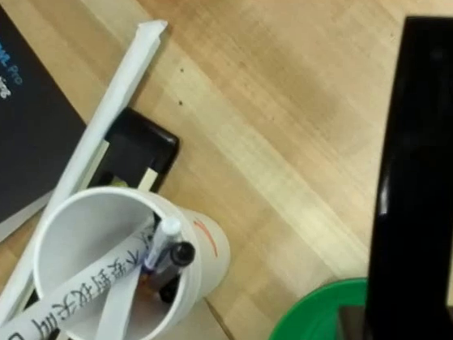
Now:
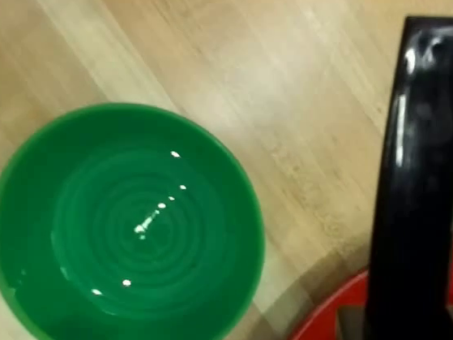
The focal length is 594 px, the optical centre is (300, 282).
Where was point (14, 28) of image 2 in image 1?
[254, 224]
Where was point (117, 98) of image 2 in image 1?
[335, 264]
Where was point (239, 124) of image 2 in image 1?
hidden
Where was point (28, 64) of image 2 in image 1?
[266, 248]
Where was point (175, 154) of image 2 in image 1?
hidden
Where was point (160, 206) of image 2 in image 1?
out of view
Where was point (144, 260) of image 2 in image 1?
out of view
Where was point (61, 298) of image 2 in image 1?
out of view
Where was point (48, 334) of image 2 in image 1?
out of view
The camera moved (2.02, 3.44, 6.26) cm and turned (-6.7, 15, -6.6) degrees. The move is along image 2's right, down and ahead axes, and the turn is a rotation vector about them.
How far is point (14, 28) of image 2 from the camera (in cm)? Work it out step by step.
Same point in image 1: (254, 224)
Lens distortion: small
With the camera's turn undone = (254, 224) rotated by (6.7, -15, 6.6) degrees = (100, 132)
Disparity in y = 132 - 28 = 104 px
Pixels from centre = 132 - 282 = -150 px
Depth = (focal length × move down - pixels from centre × move ahead) / disparity = (594 × 3.44 - (-150) × 6.26) / 104 = (2043.36 - (-939)) / 104 = 2982.36 / 104 = 28.7 cm
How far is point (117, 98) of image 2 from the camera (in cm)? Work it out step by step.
Same point in image 1: (335, 264)
Lens distortion: small
With the camera's turn undone = (335, 264) rotated by (6.7, -15, 6.6) degrees = (184, 188)
Disparity in y = 188 - 98 = 90 px
Pixels from centre = 188 - 282 = -94 px
Depth = (focal length × move down - pixels from centre × move ahead) / disparity = (594 × 3.44 - (-94) × 6.26) / 90 = (2043.36 - (-588.44)) / 90 = 2631.8 / 90 = 29.2 cm
